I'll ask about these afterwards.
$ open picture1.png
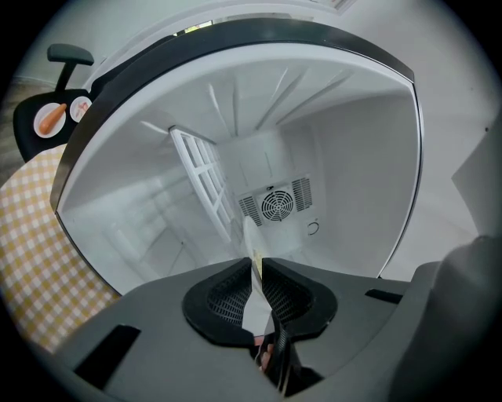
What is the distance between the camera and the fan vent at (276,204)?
11.0 inches
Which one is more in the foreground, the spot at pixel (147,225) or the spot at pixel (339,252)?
the spot at pixel (147,225)
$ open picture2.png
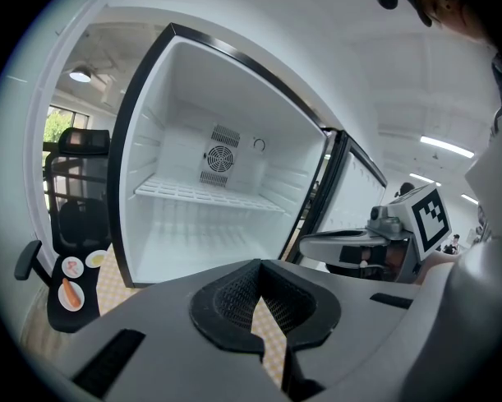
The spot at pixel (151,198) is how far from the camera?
11.6 inches
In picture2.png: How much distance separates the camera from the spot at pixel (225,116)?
12.9 inches
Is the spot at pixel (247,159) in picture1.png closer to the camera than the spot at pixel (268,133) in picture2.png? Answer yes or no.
yes
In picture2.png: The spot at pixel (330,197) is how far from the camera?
11.0 inches
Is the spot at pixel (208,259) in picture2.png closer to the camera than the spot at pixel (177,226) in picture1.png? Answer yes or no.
no
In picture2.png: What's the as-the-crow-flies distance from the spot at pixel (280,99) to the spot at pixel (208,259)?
15.8 inches
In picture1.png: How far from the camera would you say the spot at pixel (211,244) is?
12.2 inches
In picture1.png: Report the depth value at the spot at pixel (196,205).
10.4 inches
